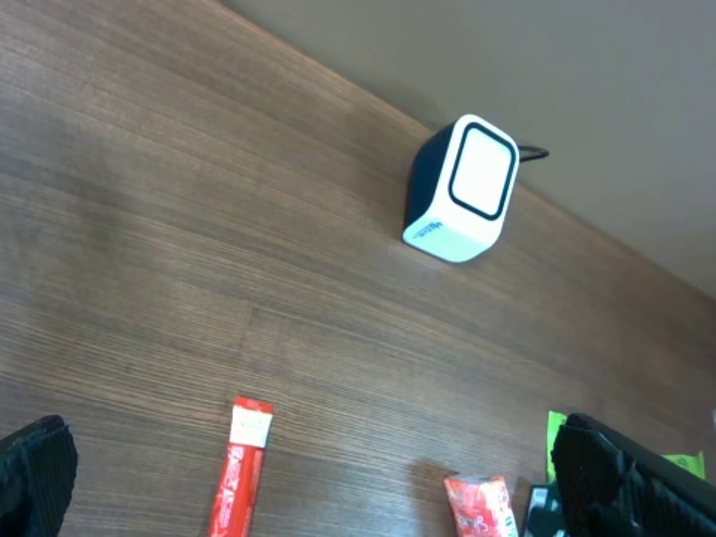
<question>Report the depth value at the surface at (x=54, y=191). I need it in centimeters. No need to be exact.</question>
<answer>33 centimeters</answer>
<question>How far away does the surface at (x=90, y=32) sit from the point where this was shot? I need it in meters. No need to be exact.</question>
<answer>0.38 meters</answer>
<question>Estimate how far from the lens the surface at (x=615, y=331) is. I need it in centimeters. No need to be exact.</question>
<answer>67 centimeters</answer>
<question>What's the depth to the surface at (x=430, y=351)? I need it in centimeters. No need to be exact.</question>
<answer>48 centimeters</answer>
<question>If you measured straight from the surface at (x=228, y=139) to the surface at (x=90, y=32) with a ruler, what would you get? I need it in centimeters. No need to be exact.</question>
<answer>14 centimeters</answer>
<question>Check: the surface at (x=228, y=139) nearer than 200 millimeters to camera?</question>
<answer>no</answer>
